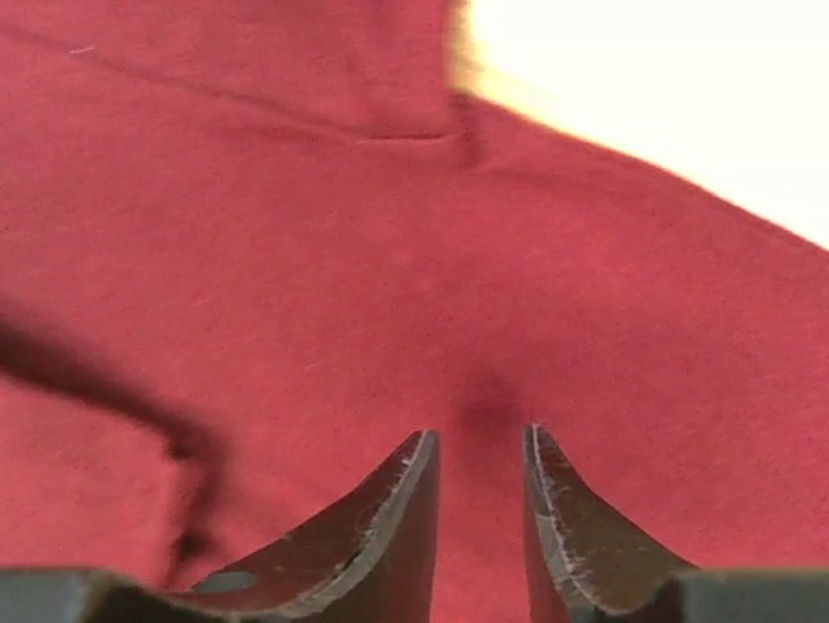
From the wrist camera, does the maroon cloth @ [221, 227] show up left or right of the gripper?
left
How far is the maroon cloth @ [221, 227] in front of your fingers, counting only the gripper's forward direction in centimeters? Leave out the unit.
4.4
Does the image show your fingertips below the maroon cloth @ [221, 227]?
yes
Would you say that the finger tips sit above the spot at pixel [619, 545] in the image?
yes
